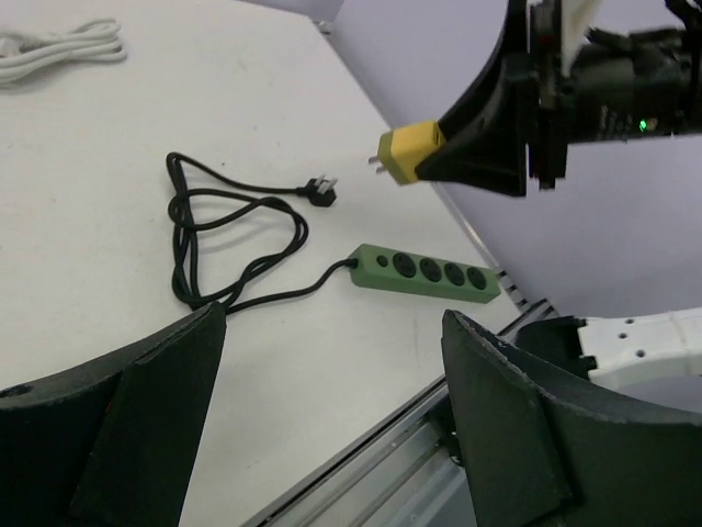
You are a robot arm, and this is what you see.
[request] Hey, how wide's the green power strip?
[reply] 5.0 cm.
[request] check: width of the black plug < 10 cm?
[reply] Yes.
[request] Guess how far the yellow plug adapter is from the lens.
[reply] 31.0 cm.
